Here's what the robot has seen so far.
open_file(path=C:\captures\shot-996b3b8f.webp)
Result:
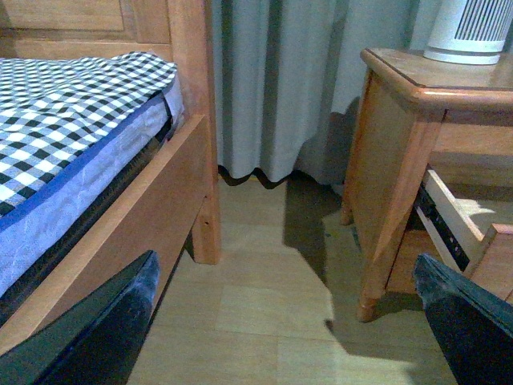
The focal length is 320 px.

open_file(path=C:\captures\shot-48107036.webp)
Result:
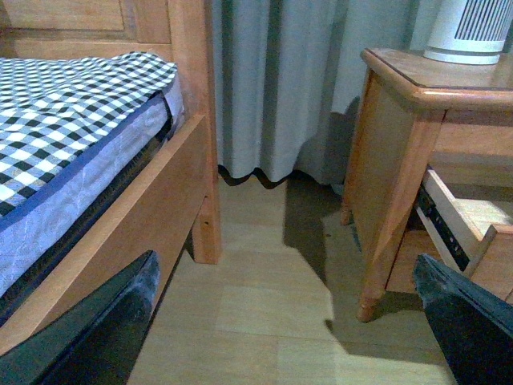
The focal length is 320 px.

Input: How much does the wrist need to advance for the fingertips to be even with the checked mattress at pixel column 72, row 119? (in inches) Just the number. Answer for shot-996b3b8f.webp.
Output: 8.8
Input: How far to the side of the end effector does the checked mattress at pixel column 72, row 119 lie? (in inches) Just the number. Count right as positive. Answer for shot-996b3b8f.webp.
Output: -7.3
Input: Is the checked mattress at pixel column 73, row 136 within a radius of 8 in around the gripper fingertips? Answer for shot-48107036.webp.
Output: no
